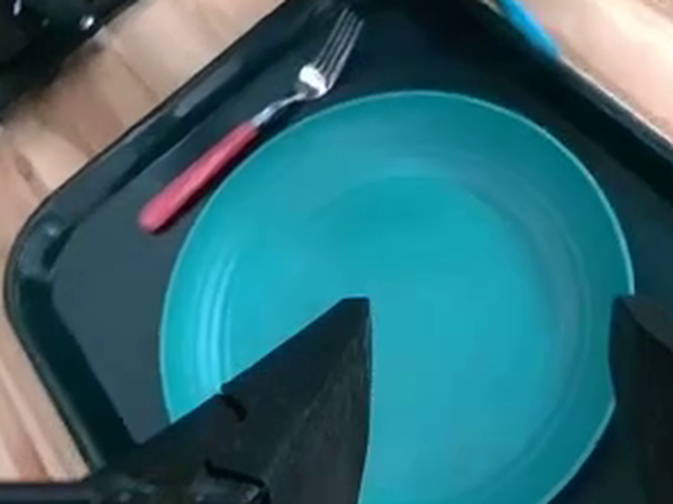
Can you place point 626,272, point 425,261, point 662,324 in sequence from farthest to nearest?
point 425,261 > point 626,272 > point 662,324

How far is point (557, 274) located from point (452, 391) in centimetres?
8.3

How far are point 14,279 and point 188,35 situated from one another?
209 mm

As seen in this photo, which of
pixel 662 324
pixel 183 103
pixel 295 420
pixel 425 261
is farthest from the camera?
pixel 183 103

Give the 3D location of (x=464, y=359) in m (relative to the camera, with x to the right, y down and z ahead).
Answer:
(0.069, 0.057, 0.395)

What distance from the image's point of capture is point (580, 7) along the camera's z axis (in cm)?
45.8

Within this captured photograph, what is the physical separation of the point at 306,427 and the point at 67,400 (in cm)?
41.9

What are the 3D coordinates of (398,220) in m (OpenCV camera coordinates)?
(0.038, -0.019, 0.436)

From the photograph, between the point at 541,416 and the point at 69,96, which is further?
the point at 69,96

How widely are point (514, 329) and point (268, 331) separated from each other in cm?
14.1

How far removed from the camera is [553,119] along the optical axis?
17.18 inches

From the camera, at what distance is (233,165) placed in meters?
0.493

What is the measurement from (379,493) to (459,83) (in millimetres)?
252

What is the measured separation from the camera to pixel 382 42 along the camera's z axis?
0.496m

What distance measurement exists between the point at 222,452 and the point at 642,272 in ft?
1.202

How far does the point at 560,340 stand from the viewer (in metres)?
0.378

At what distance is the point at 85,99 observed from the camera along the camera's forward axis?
56.3 cm

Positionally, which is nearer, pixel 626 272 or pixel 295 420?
pixel 295 420

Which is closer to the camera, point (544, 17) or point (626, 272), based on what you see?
point (626, 272)

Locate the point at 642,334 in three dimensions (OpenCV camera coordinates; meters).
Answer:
(0.038, 0.010, 0.088)

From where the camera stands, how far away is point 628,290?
0.361 metres

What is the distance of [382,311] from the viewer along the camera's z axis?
1.374 ft

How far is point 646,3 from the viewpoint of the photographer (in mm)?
443
